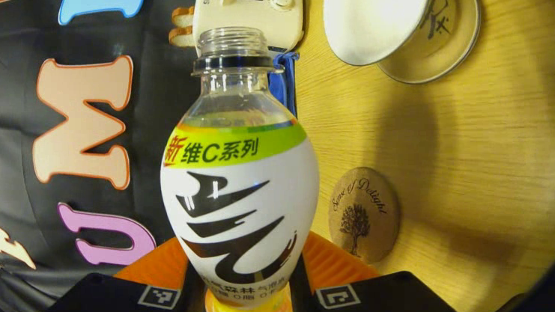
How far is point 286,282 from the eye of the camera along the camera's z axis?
0.097 meters

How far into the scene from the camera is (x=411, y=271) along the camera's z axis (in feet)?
0.436

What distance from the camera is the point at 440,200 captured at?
4.86 inches

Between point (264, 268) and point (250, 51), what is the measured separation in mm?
92

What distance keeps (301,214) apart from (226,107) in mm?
49

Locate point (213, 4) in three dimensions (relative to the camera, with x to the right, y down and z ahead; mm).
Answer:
(-84, -236, 259)

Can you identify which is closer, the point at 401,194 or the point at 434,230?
the point at 434,230

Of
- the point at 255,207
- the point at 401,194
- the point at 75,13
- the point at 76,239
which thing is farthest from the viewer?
the point at 76,239

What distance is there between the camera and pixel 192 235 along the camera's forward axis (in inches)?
2.90

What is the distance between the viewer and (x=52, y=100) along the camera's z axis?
1.362 feet

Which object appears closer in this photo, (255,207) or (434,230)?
(255,207)

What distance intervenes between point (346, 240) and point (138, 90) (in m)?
0.579

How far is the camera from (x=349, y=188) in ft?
0.732

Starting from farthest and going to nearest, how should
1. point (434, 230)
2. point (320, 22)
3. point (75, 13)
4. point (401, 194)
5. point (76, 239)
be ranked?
point (76, 239) → point (75, 13) → point (320, 22) → point (401, 194) → point (434, 230)

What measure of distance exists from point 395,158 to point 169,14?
64.5 cm

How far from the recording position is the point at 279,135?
0.252 ft

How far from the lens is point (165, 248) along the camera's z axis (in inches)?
4.12

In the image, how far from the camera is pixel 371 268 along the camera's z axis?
0.090 m

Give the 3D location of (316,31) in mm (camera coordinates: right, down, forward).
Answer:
(59, -191, 287)

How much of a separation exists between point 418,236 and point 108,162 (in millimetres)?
642

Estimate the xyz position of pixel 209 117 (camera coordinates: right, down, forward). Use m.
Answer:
(-0.023, -0.014, 0.076)

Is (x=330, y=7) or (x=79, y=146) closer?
(x=330, y=7)

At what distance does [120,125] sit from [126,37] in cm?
27.4
